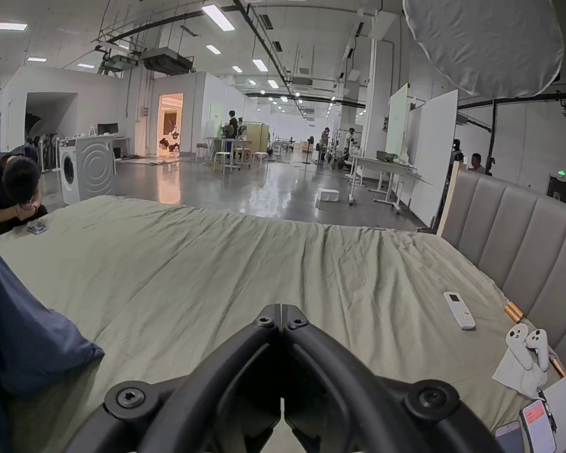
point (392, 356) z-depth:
0.34 m
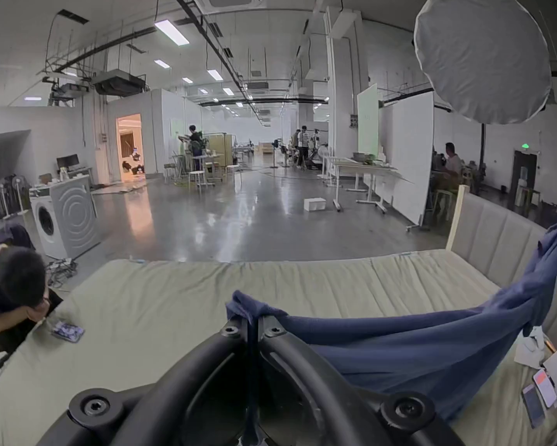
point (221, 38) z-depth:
5.28 m
